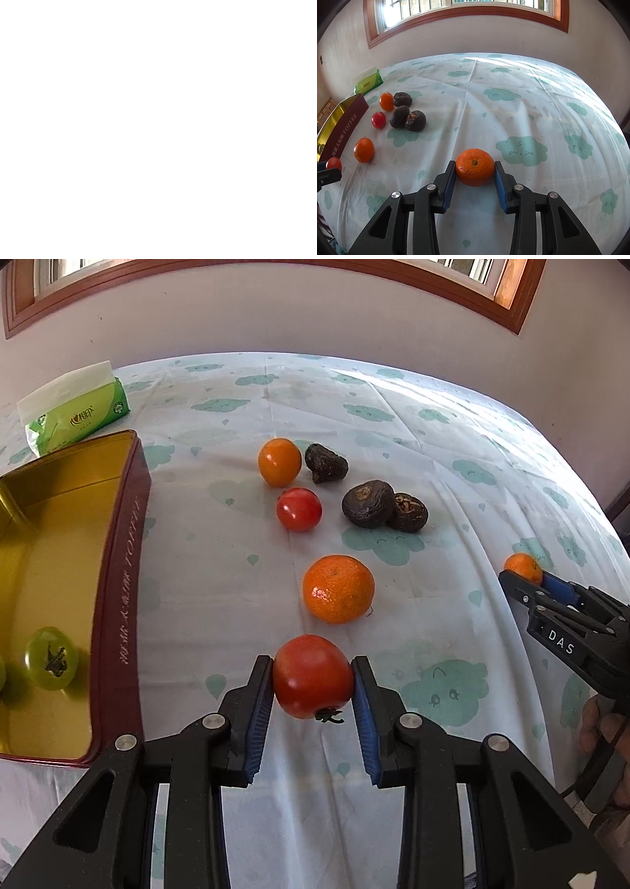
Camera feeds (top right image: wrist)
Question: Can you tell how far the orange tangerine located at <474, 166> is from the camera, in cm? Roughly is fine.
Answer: about 10 centimetres

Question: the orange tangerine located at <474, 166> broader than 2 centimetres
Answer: yep

